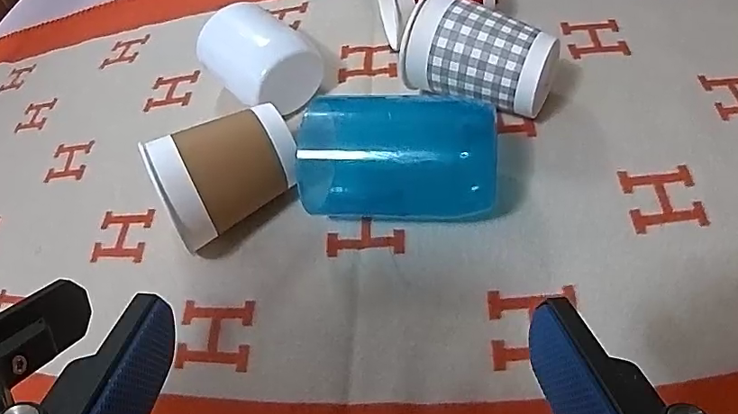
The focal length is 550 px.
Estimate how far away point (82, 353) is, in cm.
31.0
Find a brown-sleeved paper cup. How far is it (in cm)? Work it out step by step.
Position in the image: (219, 170)
Edges: (204, 123), (250, 213)
Span in the image = sqrt((250 - 204)**2 + (213 - 123)**2) = 101 px
Real span ~ 6.0 cm
Distance from the camera = focal length * real span / span in the image = 550 * 6.0 / 101 = 32.7 cm
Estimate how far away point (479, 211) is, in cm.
29.4
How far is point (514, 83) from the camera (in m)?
0.319
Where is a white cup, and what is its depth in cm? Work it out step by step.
Position in the image: (254, 52)
Edges: (232, 93), (286, 25)
Span in the image = sqrt((286 - 232)**2 + (93 - 25)**2) = 87 px
Real span ~ 6.3 cm
Distance from the camera = focal length * real span / span in the image = 550 * 6.3 / 87 = 39.8 cm
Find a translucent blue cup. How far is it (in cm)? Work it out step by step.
Position in the image: (405, 158)
Edges: (297, 157), (496, 157)
Span in the image = 496 - 297 = 199 px
Real span ~ 10.5 cm
Distance from the camera = focal length * real span / span in the image = 550 * 10.5 / 199 = 29.0 cm
